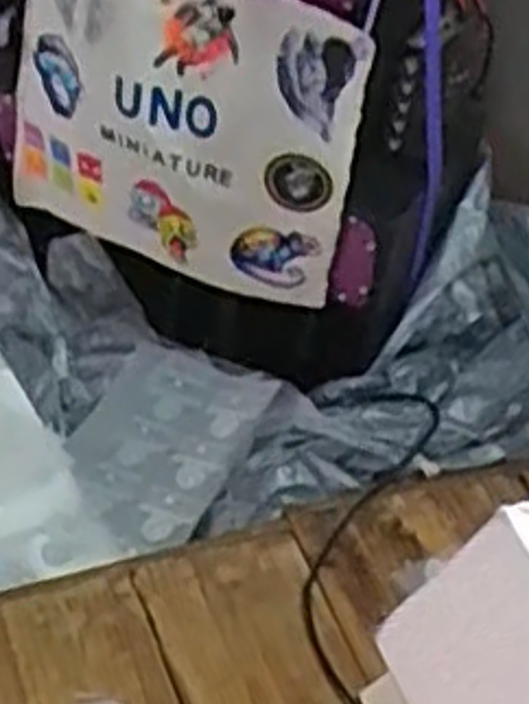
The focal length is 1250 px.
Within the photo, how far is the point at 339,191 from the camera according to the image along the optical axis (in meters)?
0.924

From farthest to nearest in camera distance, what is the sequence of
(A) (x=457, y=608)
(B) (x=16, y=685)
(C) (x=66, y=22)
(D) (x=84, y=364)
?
(D) (x=84, y=364) > (C) (x=66, y=22) > (B) (x=16, y=685) > (A) (x=457, y=608)

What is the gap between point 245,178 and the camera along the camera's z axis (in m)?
0.950

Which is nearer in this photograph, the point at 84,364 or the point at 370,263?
the point at 370,263

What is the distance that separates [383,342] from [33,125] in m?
0.337

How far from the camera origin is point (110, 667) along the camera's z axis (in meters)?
0.812

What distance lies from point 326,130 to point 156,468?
1.007ft

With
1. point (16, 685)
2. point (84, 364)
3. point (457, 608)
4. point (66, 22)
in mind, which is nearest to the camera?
point (457, 608)

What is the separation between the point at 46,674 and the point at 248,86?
43.4 centimetres

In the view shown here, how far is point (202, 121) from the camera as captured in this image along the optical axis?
0.941 meters

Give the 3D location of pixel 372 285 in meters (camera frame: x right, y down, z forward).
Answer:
(0.086, -0.053, 0.997)

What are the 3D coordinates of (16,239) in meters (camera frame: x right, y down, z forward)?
(-0.218, -0.099, 1.102)

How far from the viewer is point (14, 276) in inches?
43.65

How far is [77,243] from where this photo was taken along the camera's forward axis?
1.087 m

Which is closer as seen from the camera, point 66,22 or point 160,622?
point 160,622

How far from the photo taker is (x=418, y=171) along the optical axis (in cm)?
97.7

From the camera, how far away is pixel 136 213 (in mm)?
1026

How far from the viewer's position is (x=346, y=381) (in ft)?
3.349

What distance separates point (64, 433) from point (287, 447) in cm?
20.1

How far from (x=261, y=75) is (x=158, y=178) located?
0.445ft

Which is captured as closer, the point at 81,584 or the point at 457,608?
the point at 457,608

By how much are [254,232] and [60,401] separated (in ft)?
0.756

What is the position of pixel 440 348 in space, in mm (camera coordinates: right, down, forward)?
(149, -3, 1065)
